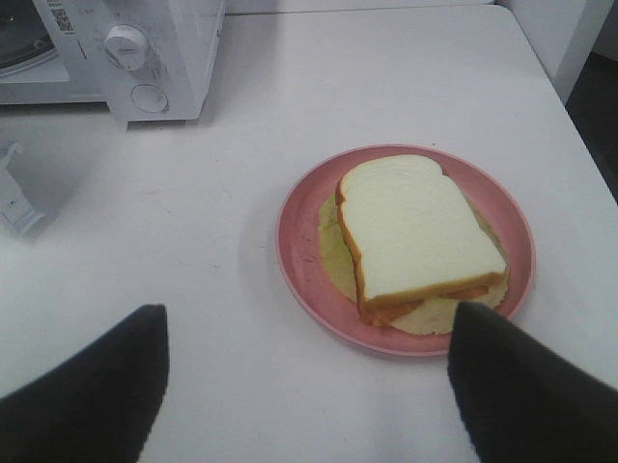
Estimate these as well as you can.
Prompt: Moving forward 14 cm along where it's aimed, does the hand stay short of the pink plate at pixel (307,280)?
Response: Yes

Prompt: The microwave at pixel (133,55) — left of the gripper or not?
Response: Yes

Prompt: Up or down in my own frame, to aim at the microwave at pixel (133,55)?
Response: Up

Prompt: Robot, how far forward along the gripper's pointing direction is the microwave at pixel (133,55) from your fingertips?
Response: Roughly 36.4 cm

